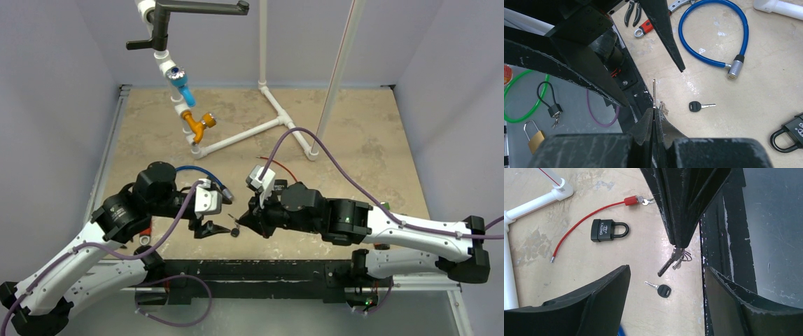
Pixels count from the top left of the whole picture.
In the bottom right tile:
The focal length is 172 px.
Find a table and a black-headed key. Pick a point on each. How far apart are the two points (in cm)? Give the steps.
Table: pixel (604, 260), depth ≈ 41.4 cm
Black-headed key: pixel (664, 290), depth ≈ 37.3 cm
Difference across the image ≈ 16.0 cm
Depth difference = 41.4 − 37.3 = 4.1 cm
Total distance = √(difference across the image² + depth difference²) = √(16.0² + 4.1²) = 16.5 cm
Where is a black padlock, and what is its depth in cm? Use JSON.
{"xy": [604, 231], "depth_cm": 41.2}
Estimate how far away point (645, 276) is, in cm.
39.3
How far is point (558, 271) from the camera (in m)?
0.413
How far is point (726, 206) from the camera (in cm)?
43.0
